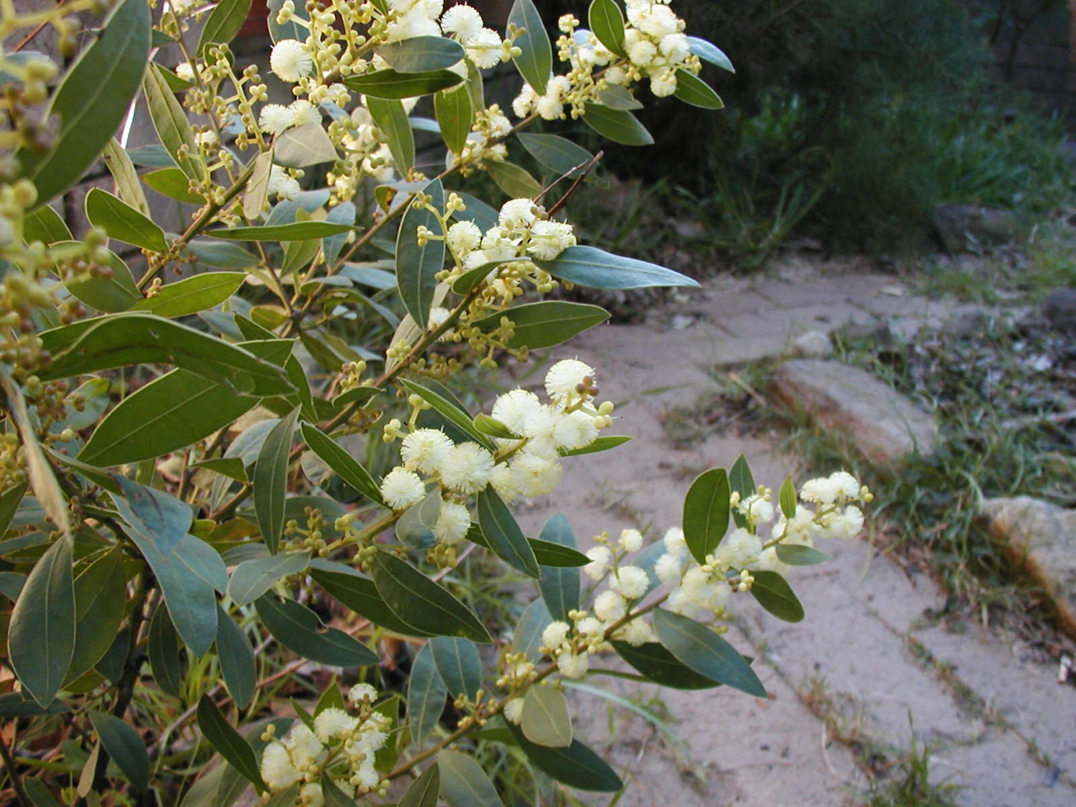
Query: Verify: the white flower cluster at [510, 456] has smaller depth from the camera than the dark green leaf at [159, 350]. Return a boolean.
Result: false
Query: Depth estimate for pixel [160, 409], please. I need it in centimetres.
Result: about 43.6 centimetres
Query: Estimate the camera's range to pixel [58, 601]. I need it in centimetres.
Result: about 46.1 centimetres
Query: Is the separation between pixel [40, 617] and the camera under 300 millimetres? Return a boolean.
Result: false
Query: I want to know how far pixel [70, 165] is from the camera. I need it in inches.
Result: about 15.0 inches
